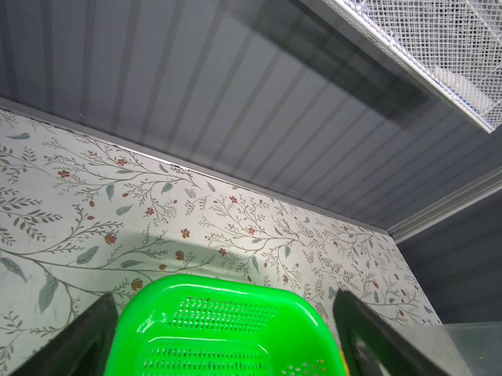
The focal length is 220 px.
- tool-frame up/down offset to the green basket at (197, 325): Down by 0.202 meters.
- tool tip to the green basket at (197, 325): 0.236 meters.
